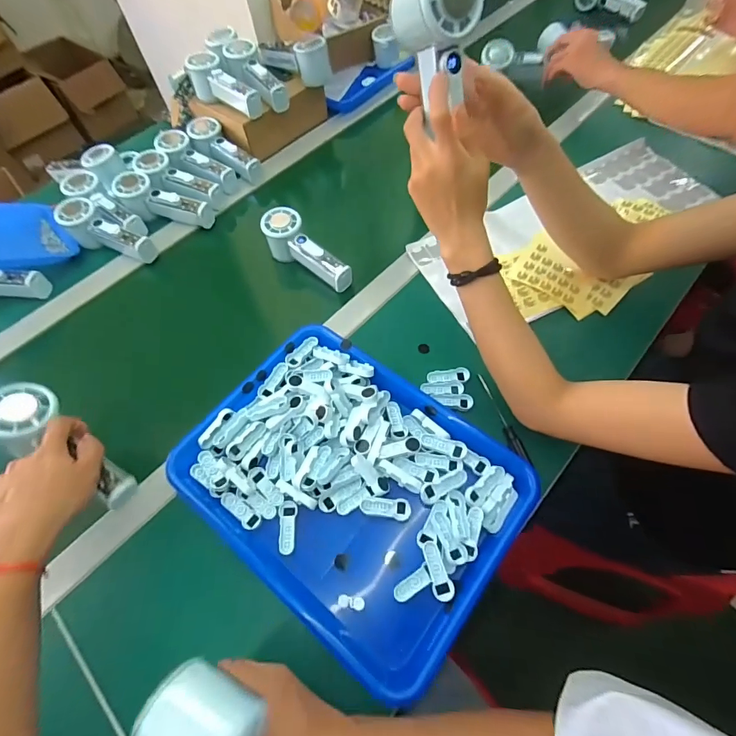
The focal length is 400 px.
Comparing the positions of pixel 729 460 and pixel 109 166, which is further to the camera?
pixel 109 166

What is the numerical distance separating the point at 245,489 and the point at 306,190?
654 mm

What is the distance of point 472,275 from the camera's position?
1.292ft

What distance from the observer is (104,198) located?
2.098ft

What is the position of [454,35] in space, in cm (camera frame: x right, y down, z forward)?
(6.9, -26.4, 31.6)

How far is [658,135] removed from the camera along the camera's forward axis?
695 millimetres

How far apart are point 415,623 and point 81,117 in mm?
2584

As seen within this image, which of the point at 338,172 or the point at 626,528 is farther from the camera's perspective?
the point at 338,172

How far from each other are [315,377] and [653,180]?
61.6 cm

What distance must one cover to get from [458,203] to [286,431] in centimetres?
29.6

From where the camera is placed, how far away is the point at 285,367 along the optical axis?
1.614 ft

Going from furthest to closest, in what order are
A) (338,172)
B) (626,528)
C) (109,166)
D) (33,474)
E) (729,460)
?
1. (338,172)
2. (109,166)
3. (626,528)
4. (729,460)
5. (33,474)

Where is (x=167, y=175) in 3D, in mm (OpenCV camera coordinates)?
(-327, -313, 649)

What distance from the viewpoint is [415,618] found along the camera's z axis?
1.207 feet

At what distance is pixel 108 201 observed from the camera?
25.21 inches

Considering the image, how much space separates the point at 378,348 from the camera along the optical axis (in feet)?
2.106

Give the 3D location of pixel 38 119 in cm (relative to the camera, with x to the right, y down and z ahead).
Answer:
(-152.0, -114.6, 184.1)

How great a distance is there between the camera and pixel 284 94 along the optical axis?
65.9 cm

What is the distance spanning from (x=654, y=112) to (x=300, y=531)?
0.885 metres

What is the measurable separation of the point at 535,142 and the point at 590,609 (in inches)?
36.71

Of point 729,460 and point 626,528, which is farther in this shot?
point 626,528

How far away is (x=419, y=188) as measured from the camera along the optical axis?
377 mm

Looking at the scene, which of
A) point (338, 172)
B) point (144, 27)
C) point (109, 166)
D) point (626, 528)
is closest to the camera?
point (626, 528)
